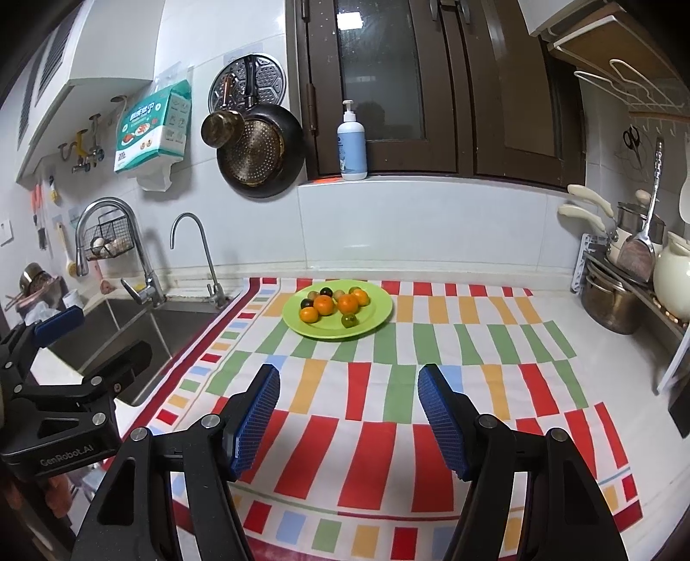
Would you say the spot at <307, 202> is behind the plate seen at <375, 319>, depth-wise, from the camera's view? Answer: yes
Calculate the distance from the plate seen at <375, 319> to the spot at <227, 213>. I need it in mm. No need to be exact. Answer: 464 mm
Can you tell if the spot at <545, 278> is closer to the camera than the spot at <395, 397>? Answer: no
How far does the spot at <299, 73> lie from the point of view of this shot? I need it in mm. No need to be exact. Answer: 472 mm
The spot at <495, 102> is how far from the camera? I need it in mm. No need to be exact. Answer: 434 mm
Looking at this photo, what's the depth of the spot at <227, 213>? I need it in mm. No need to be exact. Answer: 613 mm
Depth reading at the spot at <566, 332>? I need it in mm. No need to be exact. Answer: 397 mm
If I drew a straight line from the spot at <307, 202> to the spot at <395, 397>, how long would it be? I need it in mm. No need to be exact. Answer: 451 mm
